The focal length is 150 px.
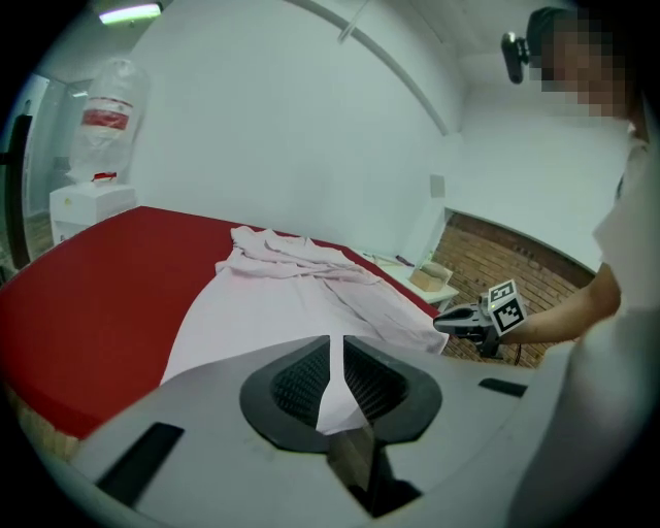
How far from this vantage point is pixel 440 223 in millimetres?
1338

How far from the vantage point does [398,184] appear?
1081 millimetres

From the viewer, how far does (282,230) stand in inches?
32.06

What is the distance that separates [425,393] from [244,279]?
13.01 inches

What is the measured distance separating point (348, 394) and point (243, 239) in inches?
19.69

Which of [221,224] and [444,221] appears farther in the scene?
[444,221]

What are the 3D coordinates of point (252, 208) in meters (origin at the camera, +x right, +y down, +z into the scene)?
(-0.401, -0.258, 0.690)

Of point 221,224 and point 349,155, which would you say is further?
point 349,155

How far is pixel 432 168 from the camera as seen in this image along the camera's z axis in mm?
1197

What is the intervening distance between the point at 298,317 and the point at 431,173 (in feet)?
5.344

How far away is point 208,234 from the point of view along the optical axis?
44.0 cm

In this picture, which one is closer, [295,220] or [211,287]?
[211,287]

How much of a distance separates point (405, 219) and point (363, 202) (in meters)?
0.521

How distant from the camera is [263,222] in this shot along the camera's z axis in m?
0.745

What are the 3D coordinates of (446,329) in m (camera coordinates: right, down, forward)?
(0.243, 0.148, 0.282)

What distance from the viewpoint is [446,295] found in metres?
0.812

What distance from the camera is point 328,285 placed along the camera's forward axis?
16.66 inches

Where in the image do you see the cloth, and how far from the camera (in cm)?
(332, 387), 16.3 cm
